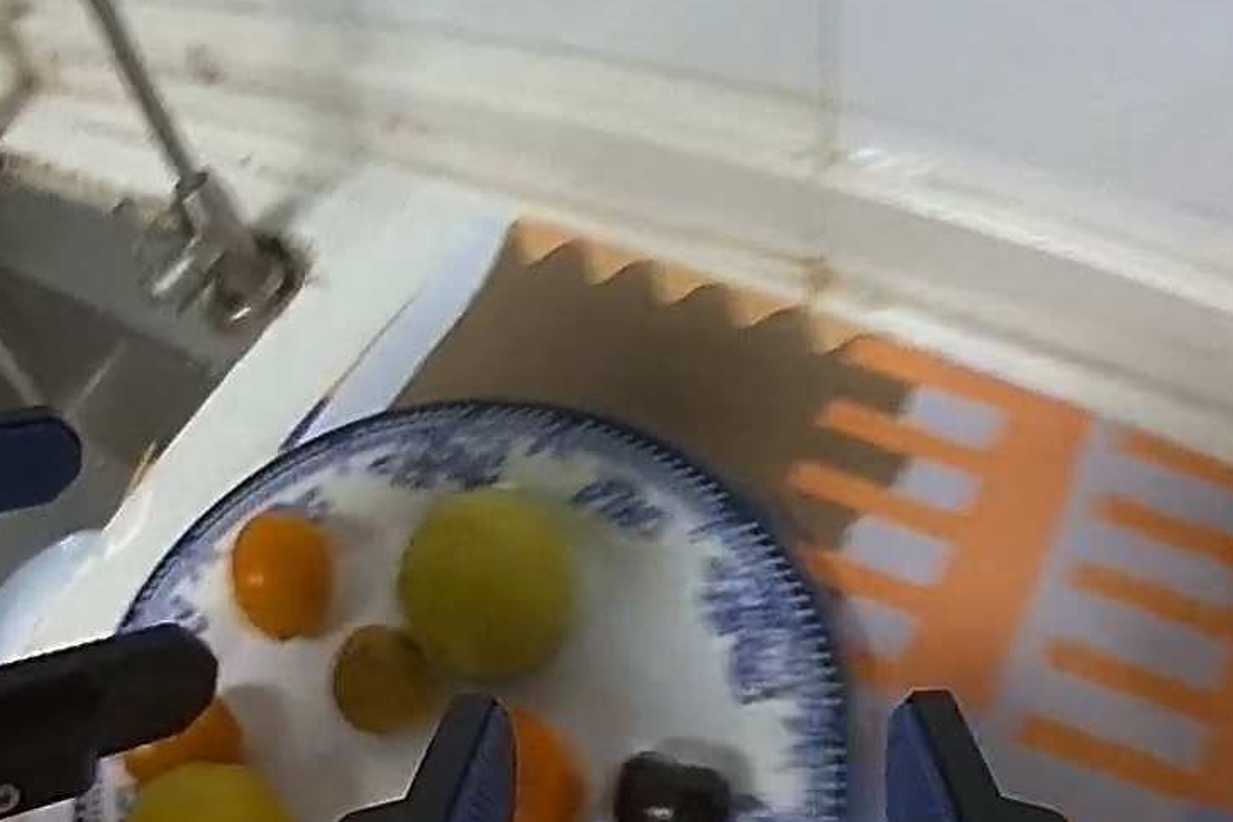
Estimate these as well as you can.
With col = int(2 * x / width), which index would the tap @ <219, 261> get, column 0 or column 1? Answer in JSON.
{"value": "column 0"}
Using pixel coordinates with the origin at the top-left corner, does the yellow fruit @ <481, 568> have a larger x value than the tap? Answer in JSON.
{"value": "yes"}
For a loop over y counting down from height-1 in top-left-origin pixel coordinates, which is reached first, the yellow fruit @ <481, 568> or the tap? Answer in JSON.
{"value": "the yellow fruit"}
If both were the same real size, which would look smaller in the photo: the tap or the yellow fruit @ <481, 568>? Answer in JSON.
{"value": "the tap"}
